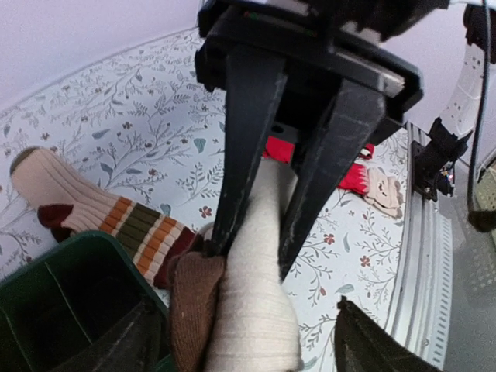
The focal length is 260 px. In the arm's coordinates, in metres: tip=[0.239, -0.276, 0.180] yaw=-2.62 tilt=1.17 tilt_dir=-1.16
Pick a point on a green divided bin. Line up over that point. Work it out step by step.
Green divided bin: pixel (74, 273)
Where the gripper would land: (246, 316)
Error right in the picture: about -0.131 m
Error up in the picture: about 0.045 m
Picture right, in the arm's axes = (cos(yaw), sin(yaw)) = (cos(-2.62), sin(-2.62)) = (-0.867, -0.498)
Picture up, in the arm's axes = (-sin(yaw), cos(yaw)) = (0.498, -0.867)
Move = error right * picture right + error up * picture up = -0.131 * (-0.867, -0.498) + 0.045 * (0.498, -0.867) = (0.136, 0.026) m
New position = tip + move = (0.239, -0.276) + (0.136, 0.026) = (0.375, -0.250) m
Length of the move = sqrt(0.136^2 + 0.026^2) = 0.138 m
Already lined up (within 0.02 m)? 0.138 >= 0.02, so no
